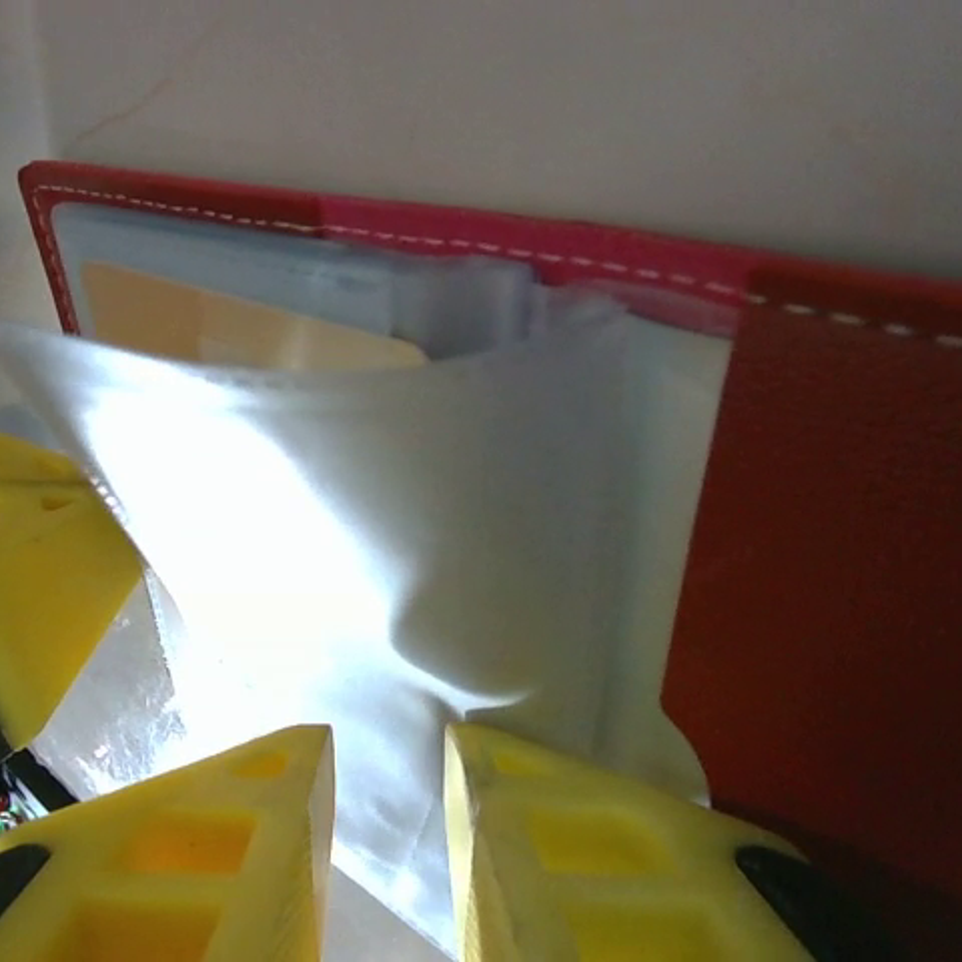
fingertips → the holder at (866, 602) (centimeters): 5.6
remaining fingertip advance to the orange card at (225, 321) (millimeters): 19
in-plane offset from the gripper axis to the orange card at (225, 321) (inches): left by 0.8, then up by 1.9
